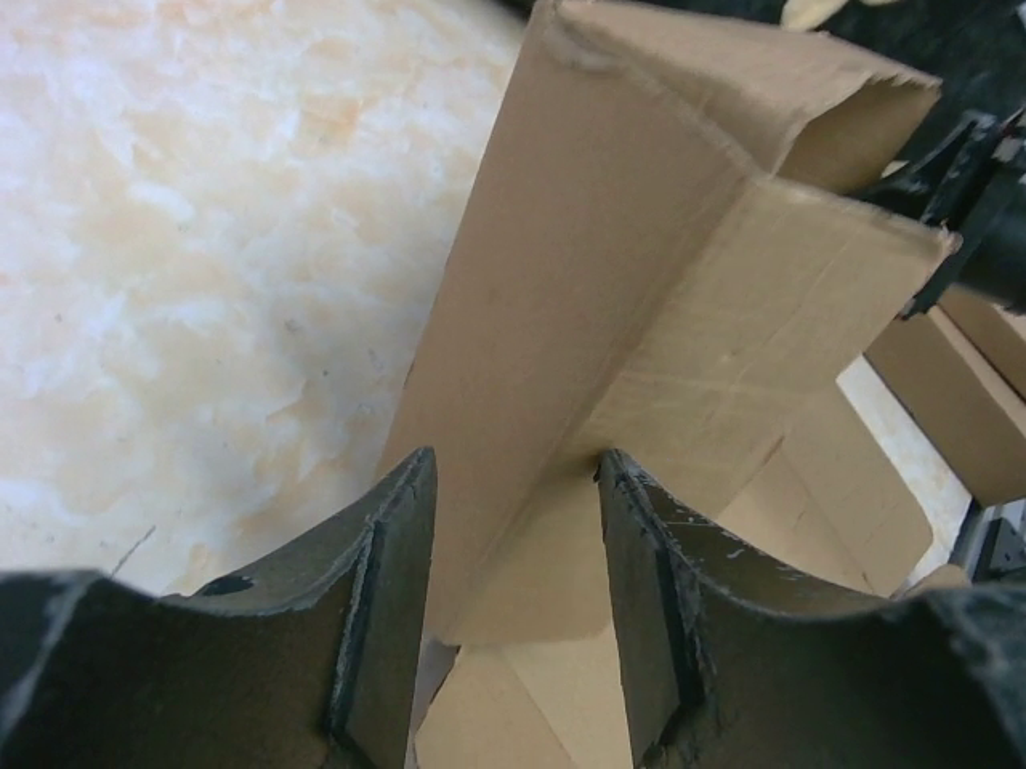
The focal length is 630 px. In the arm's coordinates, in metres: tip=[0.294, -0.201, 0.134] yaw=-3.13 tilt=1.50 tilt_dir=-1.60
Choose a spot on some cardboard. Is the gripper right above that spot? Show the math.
Cardboard: at (664, 279)
Going straight down, the gripper lands at: (525, 466)
Gap right in the picture ≈ 0.001 m
Gap up in the picture ≈ 0.014 m
Picture right, in the arm's axes = (cos(yaw), sin(yaw)) = (cos(-3.13), sin(-3.13)) = (-1.000, -0.012)
Picture up, in the arm's axes = (-sin(yaw), cos(yaw)) = (0.012, -1.000)
Move = gap right · picture right + gap up · picture up = 0.001 · (-1.000, -0.012) + 0.014 · (0.012, -1.000) = (-0.001, -0.014) m
Target = tip + move = (0.294, -0.201) + (-0.001, -0.014) = (0.293, -0.215) m
Length of the move = √((-0.001)² + (-0.014)²) = 0.014 m
Lined up (within 0.02 m)? 0.014 < 0.02, so yes
